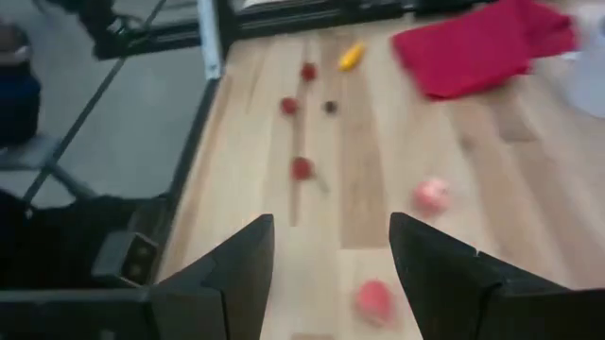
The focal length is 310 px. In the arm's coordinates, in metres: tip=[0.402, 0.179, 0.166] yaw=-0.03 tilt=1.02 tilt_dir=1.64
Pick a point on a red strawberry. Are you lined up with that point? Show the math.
Red strawberry: pixel (373, 300)
Going straight down, the gripper lands at: (350, 326)
Offset right in the image ≈ 0.021 m
Offset up in the image ≈ 0.014 m
Image right, in the arm's axes = (cos(yaw), sin(yaw)) = (cos(-0.03), sin(-0.03)) = (1.000, -0.030)
Image up, in the arm's axes = (-sin(yaw), cos(yaw)) = (0.030, 1.000)
Move = offset right · image right + offset up · image up = 0.021 · (1.000, -0.030) + 0.014 · (0.030, 1.000) = (0.021, 0.013) m
New position = tip + move = (0.402, 0.179) + (0.021, 0.013) = (0.423, 0.192) m
Length of the move = √(0.021² + 0.013²) = 0.025 m
Lined up (within 0.02 m)? 0.025 ≥ 0.02, so no
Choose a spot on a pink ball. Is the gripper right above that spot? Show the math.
Pink ball: pixel (431, 195)
Going straight down, the gripper lands at: (350, 326)
Offset right in the image ≈ 0.085 m
Offset up in the image ≈ 0.105 m
Image right, in the arm's axes = (cos(yaw), sin(yaw)) = (cos(-0.03), sin(-0.03)) = (1.000, -0.030)
Image up, in the arm's axes = (-sin(yaw), cos(yaw)) = (0.030, 1.000)
Move = offset right · image right + offset up · image up = 0.085 · (1.000, -0.030) + 0.105 · (0.030, 1.000) = (0.088, 0.102) m
New position = tip + move = (0.402, 0.179) + (0.088, 0.102) = (0.490, 0.281) m
Length of the move = √(0.088² + 0.102²) = 0.135 m
Lined up (within 0.02 m)? 0.135 ≥ 0.02, so no
